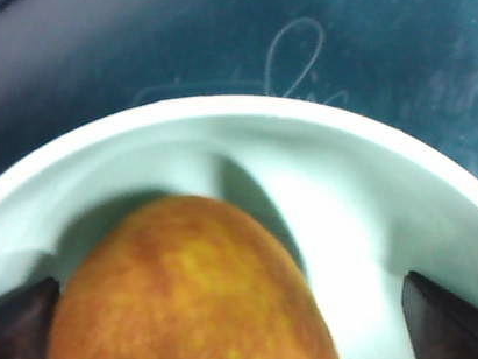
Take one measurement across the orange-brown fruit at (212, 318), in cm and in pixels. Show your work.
Physical size: about 5.8 cm
Opposite edges: (54, 318), (322, 318)
Apparent size = 322 - 54 = 268 px
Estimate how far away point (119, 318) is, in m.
0.108
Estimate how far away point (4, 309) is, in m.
0.105
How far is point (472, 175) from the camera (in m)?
0.154
